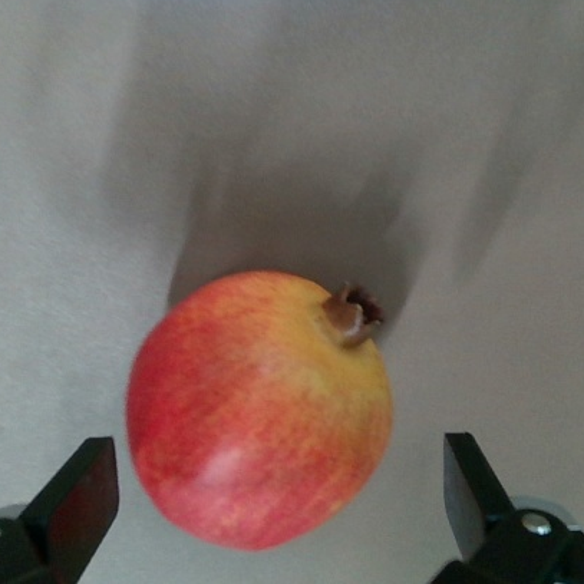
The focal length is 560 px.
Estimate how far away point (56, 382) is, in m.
0.198
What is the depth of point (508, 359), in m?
0.221
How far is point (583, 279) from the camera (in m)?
0.211
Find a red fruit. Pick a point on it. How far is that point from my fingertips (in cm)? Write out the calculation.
Where the fingertips would meet: pixel (281, 444), depth ≈ 16.4 cm
Red fruit: pixel (258, 401), depth ≈ 14.1 cm
Ahead = object depth - fingertip depth = 14.1 - 16.4 = -2.3 cm
Right of the fingertips ≈ -0.4 cm
Down from the fingertips ≈ -1.9 cm
Distance = sqrt(ahead^2 + right^2 + down^2) = sqrt((-2.3)^2 + (-0.4)^2 + (-1.9)^2) = 3.0 cm
